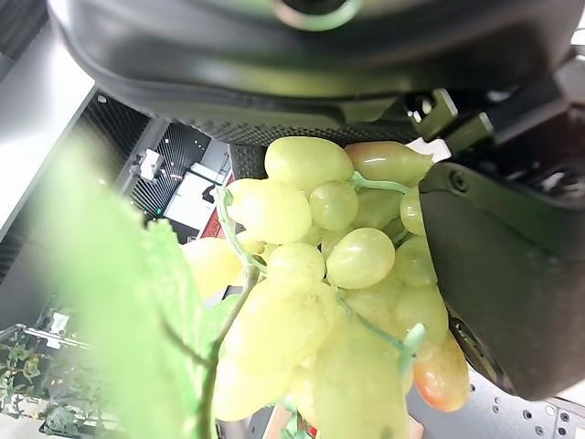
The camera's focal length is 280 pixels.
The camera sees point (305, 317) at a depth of 0.077 meters.
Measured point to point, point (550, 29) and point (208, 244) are 0.102 meters apart.
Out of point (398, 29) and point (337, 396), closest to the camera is point (398, 29).
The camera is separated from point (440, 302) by 0.084 meters.
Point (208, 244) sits 0.100 meters from the camera.
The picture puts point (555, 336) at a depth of 0.061 meters.
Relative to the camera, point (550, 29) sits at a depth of 0.047 meters.
